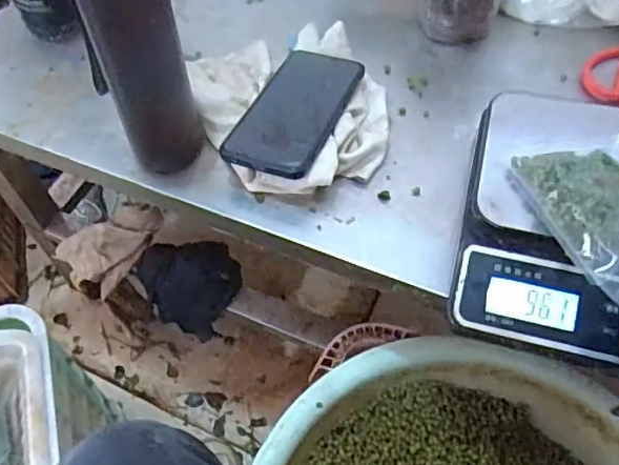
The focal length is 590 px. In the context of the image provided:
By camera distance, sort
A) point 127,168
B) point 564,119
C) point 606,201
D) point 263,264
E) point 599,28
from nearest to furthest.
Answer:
1. point 606,201
2. point 564,119
3. point 127,168
4. point 599,28
5. point 263,264

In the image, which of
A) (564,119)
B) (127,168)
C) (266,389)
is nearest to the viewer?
(564,119)

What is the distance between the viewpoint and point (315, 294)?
960mm

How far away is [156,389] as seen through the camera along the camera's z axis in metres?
0.870

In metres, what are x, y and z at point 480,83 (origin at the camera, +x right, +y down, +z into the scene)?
(0.168, -0.146, 0.582)

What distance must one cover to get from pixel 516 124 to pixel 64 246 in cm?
57.9

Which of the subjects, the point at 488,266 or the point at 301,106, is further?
the point at 301,106

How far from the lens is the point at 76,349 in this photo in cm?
91.2

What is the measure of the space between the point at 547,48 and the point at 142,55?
0.409 metres

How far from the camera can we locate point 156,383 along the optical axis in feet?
2.864

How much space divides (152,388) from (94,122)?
1.472 ft

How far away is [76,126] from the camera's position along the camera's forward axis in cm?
57.4

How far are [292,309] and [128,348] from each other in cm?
33.9

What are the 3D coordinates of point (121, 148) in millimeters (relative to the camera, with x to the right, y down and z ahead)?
(-177, -79, 557)

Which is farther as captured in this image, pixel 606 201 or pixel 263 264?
pixel 263 264

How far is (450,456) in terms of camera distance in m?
0.538

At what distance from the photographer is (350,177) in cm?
51.7

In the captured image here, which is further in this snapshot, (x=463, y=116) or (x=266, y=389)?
(x=266, y=389)

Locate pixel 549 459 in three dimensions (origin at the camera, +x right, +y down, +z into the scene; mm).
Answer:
(226, 213, 559)

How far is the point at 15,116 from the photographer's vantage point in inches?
22.72

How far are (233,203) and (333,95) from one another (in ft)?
0.449

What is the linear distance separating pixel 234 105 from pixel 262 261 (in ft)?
1.539

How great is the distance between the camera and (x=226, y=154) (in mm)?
498
